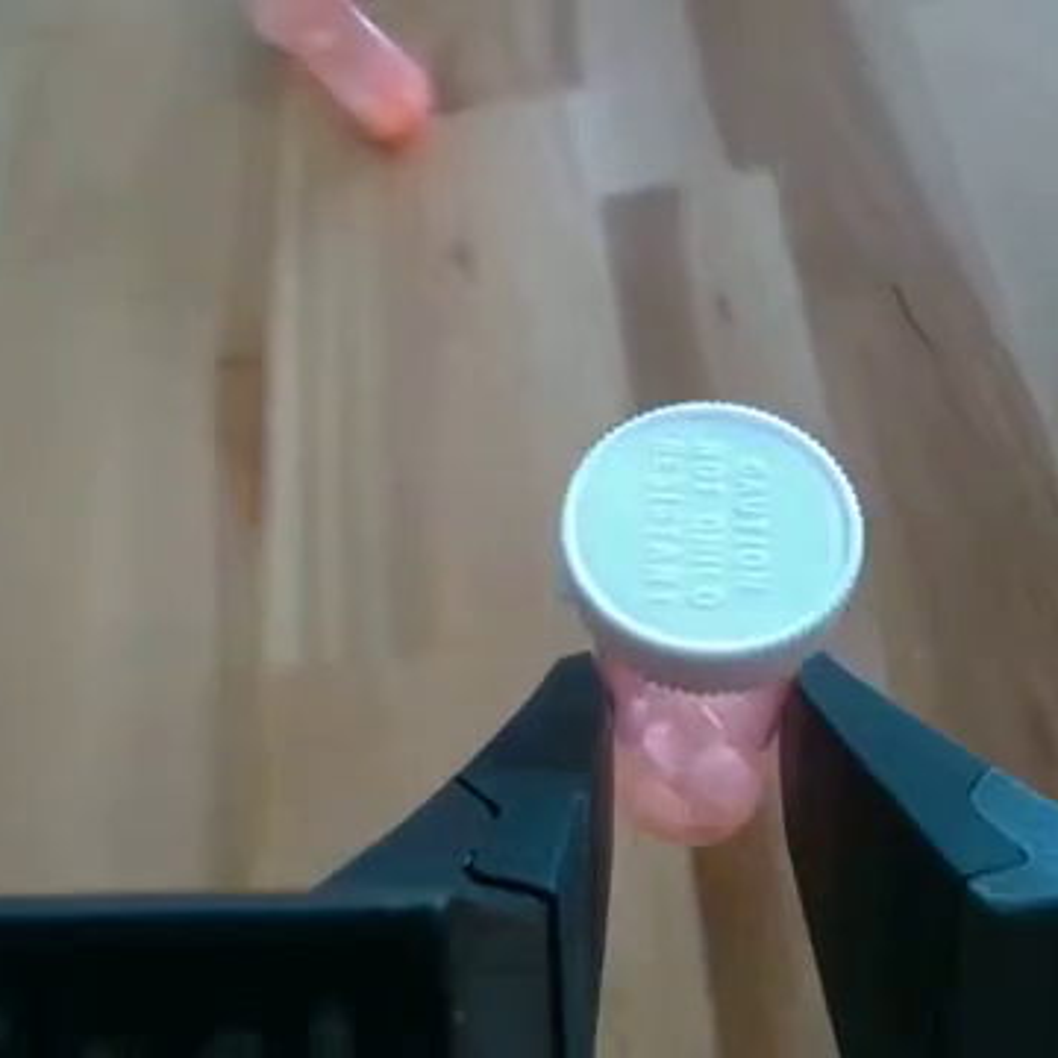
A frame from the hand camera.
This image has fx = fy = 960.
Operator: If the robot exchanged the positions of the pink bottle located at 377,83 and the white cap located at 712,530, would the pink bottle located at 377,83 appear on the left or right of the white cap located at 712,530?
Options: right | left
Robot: right
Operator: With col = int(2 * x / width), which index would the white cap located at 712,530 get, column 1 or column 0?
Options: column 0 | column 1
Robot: column 1
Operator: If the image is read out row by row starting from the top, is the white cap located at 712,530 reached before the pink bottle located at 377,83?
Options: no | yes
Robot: no
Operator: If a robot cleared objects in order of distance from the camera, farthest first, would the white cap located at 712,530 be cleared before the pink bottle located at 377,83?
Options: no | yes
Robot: no
